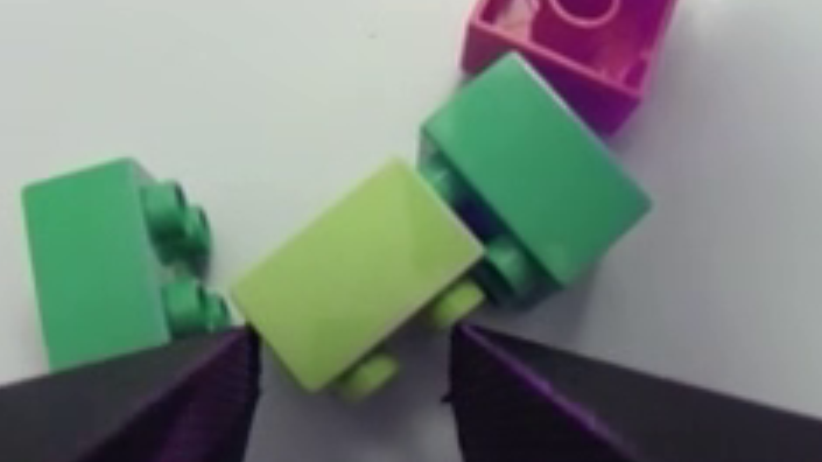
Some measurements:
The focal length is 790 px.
How wide is the lime brick from the gripper's point of view, in cm?
=> About 1.9 cm, judging by the image.
Give me the range from the camera to the lime brick. (Unit: cm)
=> I'd estimate 10.6 cm.
what length is the lime brick
(Unit: cm)
=> It's 3.1 cm long.
